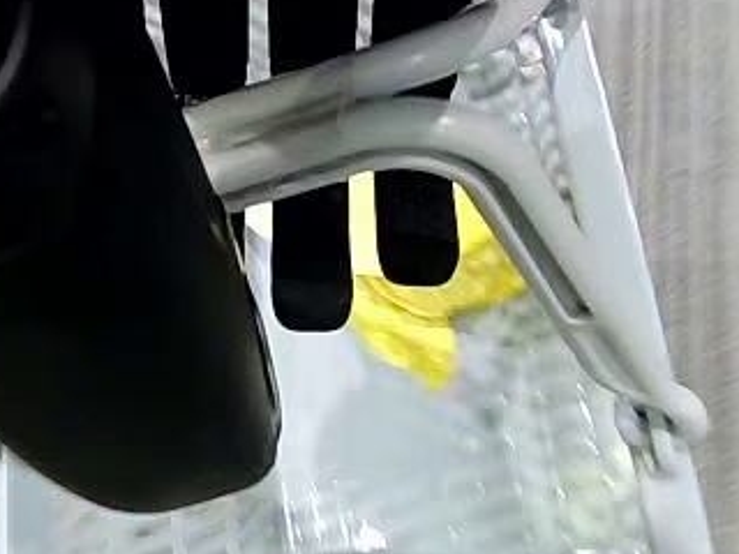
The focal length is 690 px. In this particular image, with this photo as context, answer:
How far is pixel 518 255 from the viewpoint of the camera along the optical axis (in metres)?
0.120

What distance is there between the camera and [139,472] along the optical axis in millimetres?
81

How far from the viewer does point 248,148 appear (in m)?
0.089

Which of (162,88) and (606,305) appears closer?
(162,88)

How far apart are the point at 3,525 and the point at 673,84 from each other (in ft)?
2.264

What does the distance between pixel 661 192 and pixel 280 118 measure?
0.658 m

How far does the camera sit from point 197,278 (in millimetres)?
68

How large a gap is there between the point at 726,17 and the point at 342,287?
29.63 inches

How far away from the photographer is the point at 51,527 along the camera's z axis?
0.297m

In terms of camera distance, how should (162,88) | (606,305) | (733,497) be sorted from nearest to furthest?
(162,88) < (606,305) < (733,497)

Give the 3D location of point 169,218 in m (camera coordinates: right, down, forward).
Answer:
(-0.018, -0.005, 0.062)

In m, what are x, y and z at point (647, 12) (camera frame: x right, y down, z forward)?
(0.286, -0.277, 0.749)

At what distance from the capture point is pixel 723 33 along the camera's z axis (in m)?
0.732

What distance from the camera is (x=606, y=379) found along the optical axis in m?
0.166

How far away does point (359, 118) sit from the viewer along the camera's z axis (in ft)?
0.298

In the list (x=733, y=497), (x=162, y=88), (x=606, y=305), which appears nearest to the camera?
(x=162, y=88)

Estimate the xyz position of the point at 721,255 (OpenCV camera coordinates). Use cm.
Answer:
(30.0, -2.3, 66.1)

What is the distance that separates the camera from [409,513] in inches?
17.51

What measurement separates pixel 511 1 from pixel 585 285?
5.0 centimetres

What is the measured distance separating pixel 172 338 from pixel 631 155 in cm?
69.4

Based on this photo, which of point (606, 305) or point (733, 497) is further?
point (733, 497)

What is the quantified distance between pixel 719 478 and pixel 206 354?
619mm
